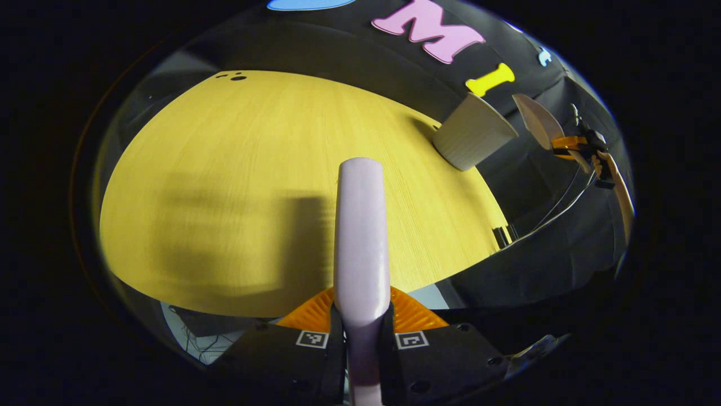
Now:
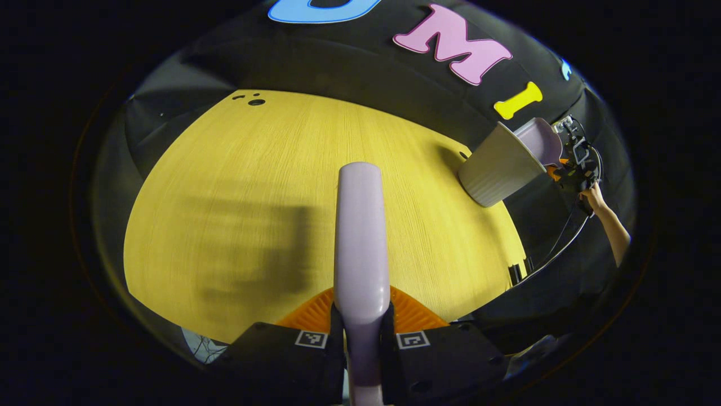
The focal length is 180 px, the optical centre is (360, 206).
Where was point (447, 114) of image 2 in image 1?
[419, 91]
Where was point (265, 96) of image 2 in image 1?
[245, 75]
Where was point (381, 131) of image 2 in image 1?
[355, 101]
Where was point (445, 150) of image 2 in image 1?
[418, 121]
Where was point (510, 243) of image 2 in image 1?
[488, 206]
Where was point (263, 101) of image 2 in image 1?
[244, 79]
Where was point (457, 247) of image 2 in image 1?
[439, 201]
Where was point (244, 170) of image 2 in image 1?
[225, 124]
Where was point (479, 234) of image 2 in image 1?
[459, 194]
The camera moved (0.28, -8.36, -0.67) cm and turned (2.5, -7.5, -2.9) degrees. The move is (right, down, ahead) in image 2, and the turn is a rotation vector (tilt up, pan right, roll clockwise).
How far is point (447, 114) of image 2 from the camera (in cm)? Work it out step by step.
In image 1: (419, 91)
Lens distortion: too large to triangulate
Depth ≈ 51.2 cm
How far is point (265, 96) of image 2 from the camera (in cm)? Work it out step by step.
In image 1: (245, 75)
Lens distortion: too large to triangulate
Depth ≈ 37.3 cm
